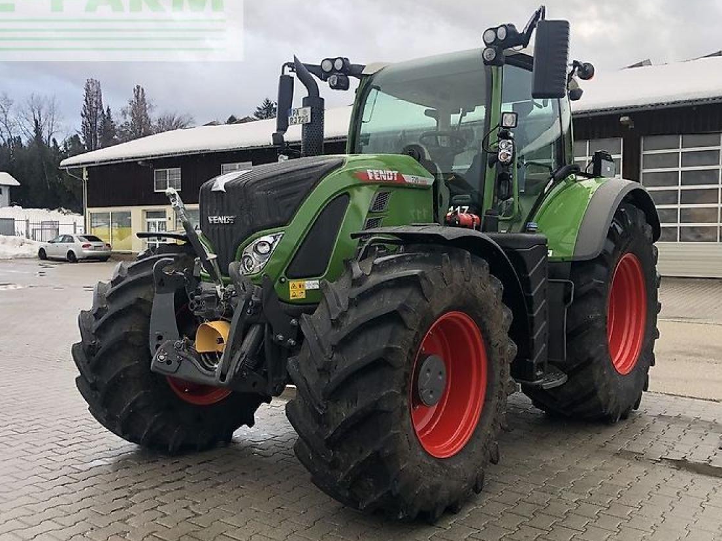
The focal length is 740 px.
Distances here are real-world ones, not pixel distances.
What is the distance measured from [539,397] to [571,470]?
1.01 m

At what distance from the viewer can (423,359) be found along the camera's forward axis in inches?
146

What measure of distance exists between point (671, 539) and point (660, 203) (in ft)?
55.5

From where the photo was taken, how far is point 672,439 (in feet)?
16.9

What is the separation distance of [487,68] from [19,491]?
150 inches

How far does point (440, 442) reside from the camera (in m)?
3.88

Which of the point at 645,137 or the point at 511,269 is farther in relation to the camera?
the point at 645,137

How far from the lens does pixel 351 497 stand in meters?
3.38

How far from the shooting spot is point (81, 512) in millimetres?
3907

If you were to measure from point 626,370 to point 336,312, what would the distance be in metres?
3.27

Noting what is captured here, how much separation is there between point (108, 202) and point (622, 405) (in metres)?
32.3

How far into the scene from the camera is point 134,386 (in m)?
4.38

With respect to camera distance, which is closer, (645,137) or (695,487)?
(695,487)

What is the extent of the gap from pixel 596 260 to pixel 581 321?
0.48 meters

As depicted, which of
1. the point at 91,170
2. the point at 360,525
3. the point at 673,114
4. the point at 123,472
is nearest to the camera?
the point at 360,525

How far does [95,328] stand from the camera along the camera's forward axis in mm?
4353

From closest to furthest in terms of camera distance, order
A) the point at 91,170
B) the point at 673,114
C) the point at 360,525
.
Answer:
the point at 360,525, the point at 673,114, the point at 91,170

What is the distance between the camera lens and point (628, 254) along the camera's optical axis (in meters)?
5.68

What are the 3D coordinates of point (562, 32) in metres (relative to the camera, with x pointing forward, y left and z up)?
(3.94, -1.08, 1.28)

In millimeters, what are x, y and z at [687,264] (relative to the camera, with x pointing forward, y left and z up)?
(18468, -8257, 149)

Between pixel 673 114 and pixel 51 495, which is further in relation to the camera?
pixel 673 114

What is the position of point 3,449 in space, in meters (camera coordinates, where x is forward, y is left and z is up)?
(5.09, 2.43, -1.22)

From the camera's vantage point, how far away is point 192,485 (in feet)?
14.0
